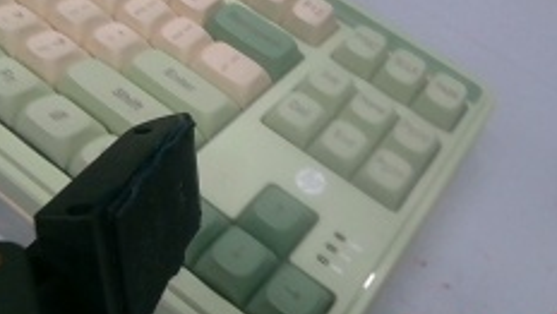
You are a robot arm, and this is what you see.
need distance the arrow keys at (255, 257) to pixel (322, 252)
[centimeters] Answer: ~2.3 centimeters
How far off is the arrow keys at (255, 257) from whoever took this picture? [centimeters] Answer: ~15.1 centimeters
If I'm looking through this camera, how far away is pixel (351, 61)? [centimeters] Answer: ~20.7 centimeters
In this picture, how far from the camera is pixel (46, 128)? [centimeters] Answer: ~16.6 centimeters
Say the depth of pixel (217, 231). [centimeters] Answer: ~15.8 centimeters
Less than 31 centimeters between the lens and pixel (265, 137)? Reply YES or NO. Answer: YES
